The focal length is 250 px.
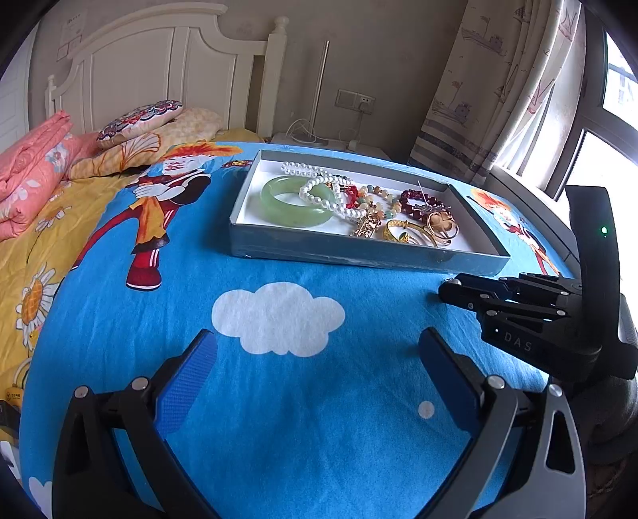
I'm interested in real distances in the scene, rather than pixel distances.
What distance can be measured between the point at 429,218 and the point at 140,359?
30.9 centimetres

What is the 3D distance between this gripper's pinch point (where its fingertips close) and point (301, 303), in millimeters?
43

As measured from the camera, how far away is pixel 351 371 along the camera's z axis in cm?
14.0

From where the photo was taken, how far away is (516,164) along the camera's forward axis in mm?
619

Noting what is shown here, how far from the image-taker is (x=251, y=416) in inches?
4.31

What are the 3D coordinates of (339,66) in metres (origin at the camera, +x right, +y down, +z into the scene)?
(0.092, -0.850, 0.814)

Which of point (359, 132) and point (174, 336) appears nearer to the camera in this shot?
point (174, 336)

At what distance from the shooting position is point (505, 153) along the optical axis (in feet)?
1.895

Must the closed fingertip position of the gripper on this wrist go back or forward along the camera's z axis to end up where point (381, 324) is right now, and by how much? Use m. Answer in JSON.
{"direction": "forward", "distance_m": 0.039}

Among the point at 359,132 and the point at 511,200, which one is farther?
the point at 359,132

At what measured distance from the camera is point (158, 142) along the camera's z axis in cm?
58.9

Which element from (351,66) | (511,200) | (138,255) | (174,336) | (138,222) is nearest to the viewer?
(174,336)

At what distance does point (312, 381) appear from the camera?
0.432 ft

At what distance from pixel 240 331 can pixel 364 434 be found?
9.8cm

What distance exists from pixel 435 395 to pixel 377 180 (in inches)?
11.08

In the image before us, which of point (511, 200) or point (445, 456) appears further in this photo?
point (511, 200)

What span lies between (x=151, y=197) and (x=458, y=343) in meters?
0.341

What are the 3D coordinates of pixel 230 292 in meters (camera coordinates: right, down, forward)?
(-0.062, 0.021, 0.166)

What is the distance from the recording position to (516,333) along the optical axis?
97 mm

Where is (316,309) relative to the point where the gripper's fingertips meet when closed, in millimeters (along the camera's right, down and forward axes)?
(-1, -2, 39)

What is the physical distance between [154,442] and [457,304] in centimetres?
20.7

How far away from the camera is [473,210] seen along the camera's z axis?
28.7 cm

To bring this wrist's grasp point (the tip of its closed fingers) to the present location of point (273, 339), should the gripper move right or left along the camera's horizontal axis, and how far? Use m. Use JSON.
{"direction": "left", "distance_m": 0.028}

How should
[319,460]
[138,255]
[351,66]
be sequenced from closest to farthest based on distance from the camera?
1. [319,460]
2. [138,255]
3. [351,66]

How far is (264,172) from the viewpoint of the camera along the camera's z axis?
0.945 ft

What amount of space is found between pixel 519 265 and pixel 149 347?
0.437 m

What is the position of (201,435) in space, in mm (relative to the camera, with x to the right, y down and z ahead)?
(-61, 90, 95)
